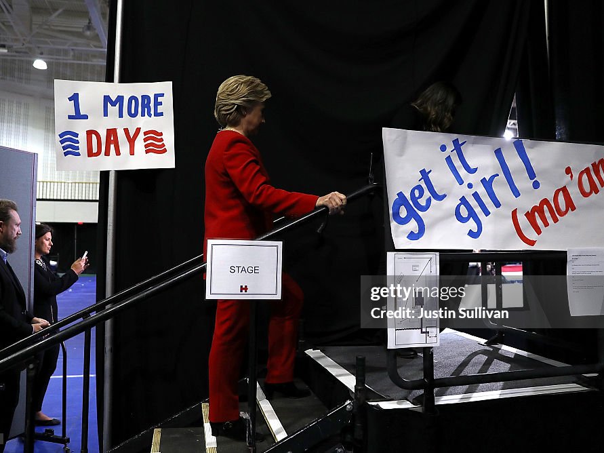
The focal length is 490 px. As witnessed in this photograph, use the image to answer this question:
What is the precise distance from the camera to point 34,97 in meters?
15.5

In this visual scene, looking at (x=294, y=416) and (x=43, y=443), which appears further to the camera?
(x=43, y=443)

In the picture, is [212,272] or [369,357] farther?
[369,357]

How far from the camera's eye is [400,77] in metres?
3.02

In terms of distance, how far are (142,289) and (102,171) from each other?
2.28ft

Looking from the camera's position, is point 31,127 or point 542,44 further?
point 31,127

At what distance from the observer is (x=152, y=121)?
265cm

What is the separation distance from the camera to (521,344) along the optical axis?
3.13 meters

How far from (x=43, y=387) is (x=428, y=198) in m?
3.27

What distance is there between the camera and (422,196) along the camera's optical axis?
70.0 inches

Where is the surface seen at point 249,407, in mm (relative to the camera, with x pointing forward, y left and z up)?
(1790, 193, -666)

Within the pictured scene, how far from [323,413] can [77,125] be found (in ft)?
6.27

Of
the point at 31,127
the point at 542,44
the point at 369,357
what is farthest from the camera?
the point at 31,127

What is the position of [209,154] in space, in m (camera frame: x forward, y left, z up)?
(2.05, 0.39, 0.31)

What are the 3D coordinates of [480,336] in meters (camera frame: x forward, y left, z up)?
(3.59, -1.31, -0.80)

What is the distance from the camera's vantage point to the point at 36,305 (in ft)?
12.2

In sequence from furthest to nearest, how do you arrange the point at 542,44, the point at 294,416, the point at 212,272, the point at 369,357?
the point at 542,44
the point at 369,357
the point at 294,416
the point at 212,272

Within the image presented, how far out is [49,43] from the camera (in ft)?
44.0

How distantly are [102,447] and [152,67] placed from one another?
6.90 feet

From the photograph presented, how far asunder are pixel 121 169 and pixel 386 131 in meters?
1.54

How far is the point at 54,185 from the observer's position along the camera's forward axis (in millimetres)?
16544

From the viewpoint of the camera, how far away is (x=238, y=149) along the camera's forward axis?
1.98m

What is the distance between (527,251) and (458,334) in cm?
143
